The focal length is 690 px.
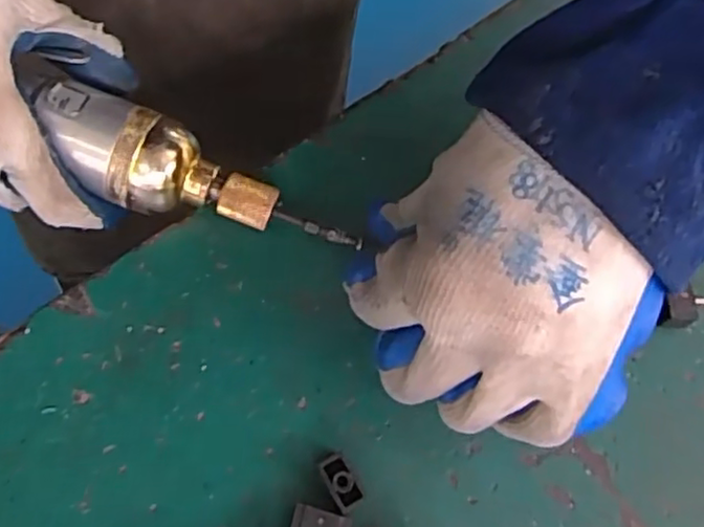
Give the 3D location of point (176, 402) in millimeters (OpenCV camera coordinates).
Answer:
(-65, 51, 249)

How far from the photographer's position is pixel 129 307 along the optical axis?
261 mm

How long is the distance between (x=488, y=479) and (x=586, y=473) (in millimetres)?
35

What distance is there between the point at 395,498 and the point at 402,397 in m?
0.041

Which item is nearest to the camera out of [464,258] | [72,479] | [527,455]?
[464,258]

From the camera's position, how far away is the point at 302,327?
26.8 cm

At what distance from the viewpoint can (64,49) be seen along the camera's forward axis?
0.841 feet

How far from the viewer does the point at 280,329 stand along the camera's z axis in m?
0.266

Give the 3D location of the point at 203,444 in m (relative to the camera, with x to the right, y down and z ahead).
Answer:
(-0.054, 0.065, 0.244)

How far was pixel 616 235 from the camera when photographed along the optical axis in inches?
7.66

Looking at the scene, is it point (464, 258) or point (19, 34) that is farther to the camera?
point (19, 34)

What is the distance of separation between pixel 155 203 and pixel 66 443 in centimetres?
9.6

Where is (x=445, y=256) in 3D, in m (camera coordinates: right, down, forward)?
(0.024, -0.002, 0.189)

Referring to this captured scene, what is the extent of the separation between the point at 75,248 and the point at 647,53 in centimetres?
60.4

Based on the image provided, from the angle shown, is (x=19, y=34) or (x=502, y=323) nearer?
(x=502, y=323)

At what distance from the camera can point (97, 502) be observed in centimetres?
23.1

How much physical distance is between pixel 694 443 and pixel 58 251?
0.577 metres

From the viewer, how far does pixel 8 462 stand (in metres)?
0.232

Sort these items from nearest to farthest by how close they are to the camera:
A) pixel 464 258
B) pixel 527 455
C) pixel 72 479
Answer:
1. pixel 464 258
2. pixel 72 479
3. pixel 527 455

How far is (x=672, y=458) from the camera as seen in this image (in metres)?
0.265

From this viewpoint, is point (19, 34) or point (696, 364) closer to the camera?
point (19, 34)

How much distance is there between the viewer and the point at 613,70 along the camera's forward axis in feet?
0.602
